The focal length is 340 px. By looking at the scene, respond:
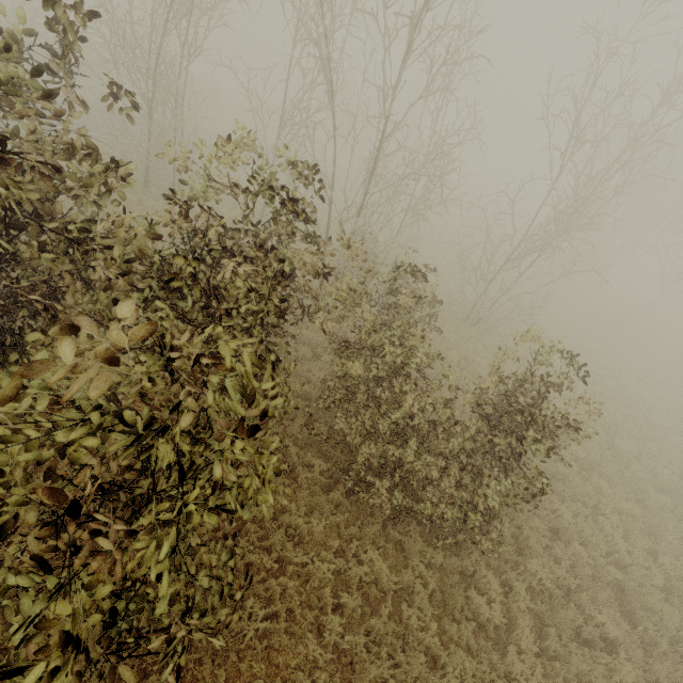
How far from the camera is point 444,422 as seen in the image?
7.09 metres

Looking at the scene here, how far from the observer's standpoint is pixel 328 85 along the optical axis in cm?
979

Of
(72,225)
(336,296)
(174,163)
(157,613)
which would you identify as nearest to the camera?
(157,613)

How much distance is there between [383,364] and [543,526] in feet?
22.0

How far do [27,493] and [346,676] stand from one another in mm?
6160

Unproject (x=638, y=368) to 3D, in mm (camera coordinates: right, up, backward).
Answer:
(17257, -1580, -19828)

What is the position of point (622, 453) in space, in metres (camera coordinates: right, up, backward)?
(10.34, -4.10, -12.55)

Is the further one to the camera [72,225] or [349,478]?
[349,478]

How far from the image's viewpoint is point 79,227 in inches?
143

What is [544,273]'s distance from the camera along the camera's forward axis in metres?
16.0

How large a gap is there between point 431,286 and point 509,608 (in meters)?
7.58

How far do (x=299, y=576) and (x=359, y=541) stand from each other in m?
1.32

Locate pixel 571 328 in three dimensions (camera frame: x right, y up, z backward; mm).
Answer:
(14195, 823, -21078)

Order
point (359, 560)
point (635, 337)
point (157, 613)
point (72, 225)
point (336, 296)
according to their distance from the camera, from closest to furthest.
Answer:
point (157, 613), point (72, 225), point (336, 296), point (359, 560), point (635, 337)

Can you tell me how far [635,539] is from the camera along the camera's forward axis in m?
9.73

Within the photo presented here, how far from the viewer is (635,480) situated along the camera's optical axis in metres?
11.4

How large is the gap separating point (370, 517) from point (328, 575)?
1.80m

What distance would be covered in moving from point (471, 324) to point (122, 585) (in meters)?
16.6

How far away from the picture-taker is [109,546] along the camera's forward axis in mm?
2133

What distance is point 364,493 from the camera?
7809mm

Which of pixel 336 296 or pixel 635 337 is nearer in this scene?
pixel 336 296

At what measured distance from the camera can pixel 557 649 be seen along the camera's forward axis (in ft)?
22.5

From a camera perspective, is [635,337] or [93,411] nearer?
[93,411]
